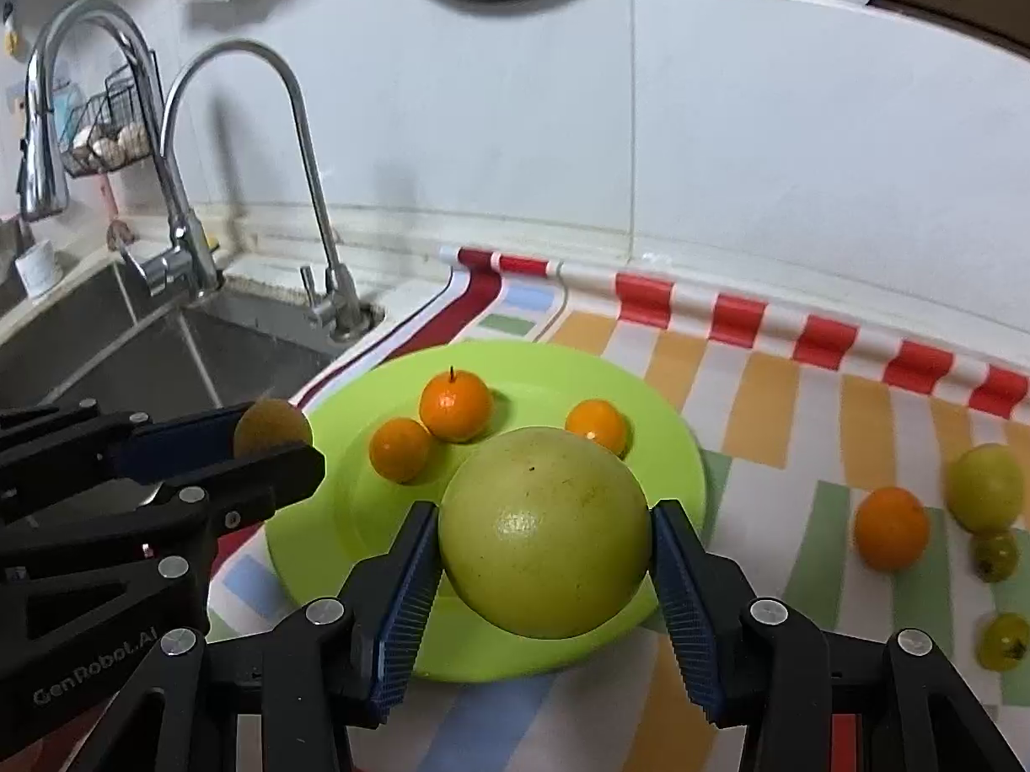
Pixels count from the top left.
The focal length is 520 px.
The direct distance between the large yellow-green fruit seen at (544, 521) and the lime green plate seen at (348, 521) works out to 18.0 centimetres.
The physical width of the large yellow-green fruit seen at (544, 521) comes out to 4.4 centimetres.
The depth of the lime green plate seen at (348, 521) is 24.0 centimetres.
